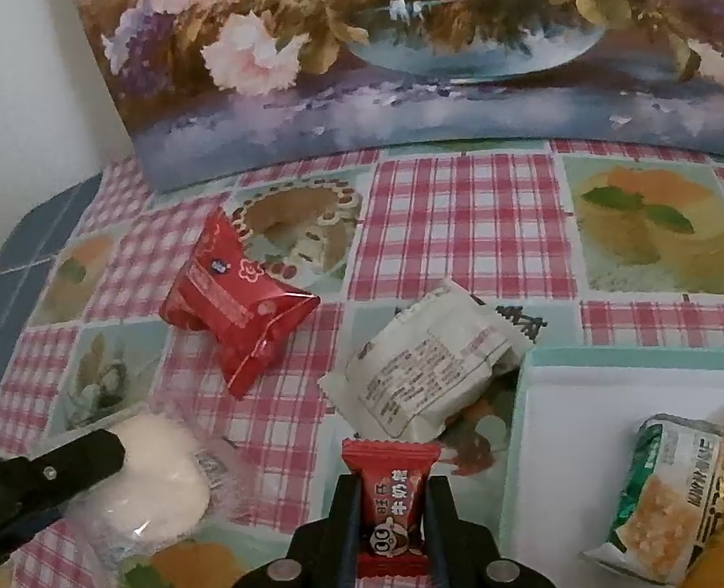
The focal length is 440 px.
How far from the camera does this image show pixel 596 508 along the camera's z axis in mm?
138

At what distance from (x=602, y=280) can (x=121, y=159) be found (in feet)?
1.828

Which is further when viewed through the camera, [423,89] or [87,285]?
[87,285]

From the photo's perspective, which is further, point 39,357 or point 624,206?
point 39,357

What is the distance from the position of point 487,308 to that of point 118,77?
1.204 feet

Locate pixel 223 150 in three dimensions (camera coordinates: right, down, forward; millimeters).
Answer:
(-118, -127, 347)

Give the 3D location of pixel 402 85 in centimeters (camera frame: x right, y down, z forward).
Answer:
(2.6, -14.9, 28.1)

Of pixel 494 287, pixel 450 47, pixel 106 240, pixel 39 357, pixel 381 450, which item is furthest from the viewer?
pixel 106 240

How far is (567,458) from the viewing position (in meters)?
0.154

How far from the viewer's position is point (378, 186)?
29.0 cm

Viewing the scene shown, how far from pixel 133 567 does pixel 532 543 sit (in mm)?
209

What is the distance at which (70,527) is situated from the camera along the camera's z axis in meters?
0.208

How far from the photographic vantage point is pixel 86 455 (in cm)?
13.3

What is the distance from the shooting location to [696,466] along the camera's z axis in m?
0.112

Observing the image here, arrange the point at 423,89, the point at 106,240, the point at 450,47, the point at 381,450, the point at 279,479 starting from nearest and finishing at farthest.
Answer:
the point at 381,450
the point at 279,479
the point at 450,47
the point at 423,89
the point at 106,240

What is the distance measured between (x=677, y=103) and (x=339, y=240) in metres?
0.256

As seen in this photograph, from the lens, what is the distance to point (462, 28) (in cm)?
24.3

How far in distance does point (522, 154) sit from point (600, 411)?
0.186 meters

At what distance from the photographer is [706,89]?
205mm

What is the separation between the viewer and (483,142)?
0.959 ft

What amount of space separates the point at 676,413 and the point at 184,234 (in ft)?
1.151

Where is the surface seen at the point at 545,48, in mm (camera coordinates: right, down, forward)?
(114, -168, 235)
